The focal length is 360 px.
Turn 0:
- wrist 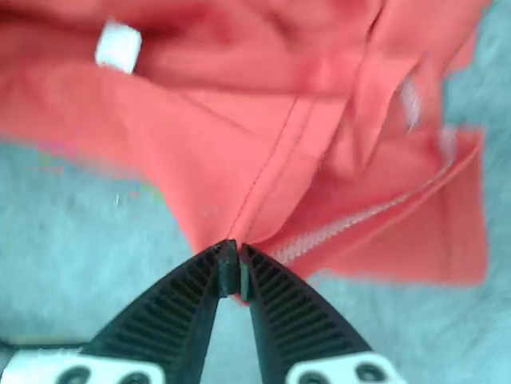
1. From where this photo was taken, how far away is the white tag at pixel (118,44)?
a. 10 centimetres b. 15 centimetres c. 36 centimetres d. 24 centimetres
b. 15 centimetres
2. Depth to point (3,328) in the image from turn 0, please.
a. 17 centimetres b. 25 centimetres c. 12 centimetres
b. 25 centimetres
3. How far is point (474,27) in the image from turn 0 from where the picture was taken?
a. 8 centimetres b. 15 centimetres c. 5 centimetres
b. 15 centimetres
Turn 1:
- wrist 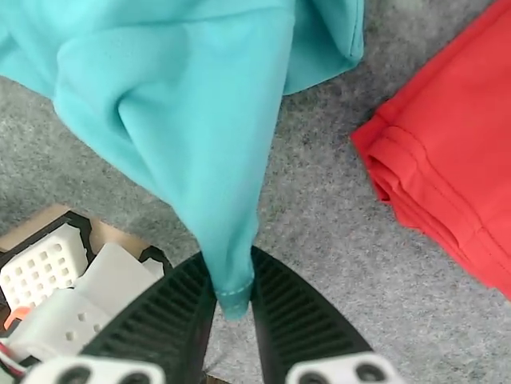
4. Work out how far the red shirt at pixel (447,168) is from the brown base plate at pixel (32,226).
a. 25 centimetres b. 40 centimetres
a. 25 centimetres
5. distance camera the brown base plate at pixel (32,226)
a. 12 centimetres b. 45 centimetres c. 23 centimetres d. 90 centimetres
c. 23 centimetres
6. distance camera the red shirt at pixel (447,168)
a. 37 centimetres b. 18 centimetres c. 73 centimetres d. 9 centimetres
b. 18 centimetres
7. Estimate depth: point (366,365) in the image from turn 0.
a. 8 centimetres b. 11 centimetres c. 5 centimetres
a. 8 centimetres
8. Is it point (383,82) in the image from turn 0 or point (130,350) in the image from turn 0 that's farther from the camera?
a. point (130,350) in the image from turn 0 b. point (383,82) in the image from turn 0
b. point (383,82) in the image from turn 0
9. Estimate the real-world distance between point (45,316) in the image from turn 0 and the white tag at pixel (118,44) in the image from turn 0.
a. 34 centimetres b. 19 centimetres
b. 19 centimetres
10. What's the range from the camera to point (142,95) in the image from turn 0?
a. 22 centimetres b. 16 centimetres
b. 16 centimetres
